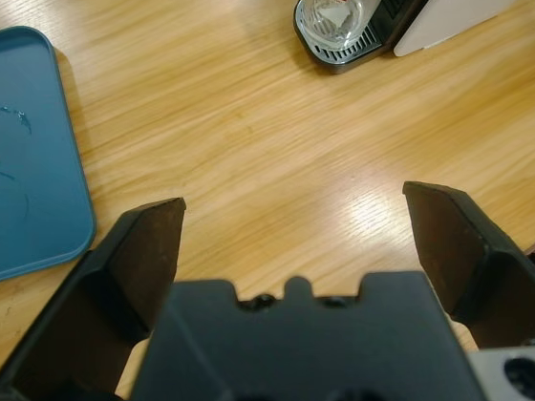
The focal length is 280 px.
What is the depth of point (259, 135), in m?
0.301
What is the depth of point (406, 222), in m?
0.317
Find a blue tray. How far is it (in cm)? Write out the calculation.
Position in the image: (36, 218)
Edge pixels: (36, 31), (36, 269)
Size in the image = 269 - 31 = 238 px
Physical size ≈ 23.1 cm
Distance = focal length * physical size / size in the image = 280 * 23.1 / 238 = 27.2 cm
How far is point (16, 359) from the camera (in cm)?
5.4
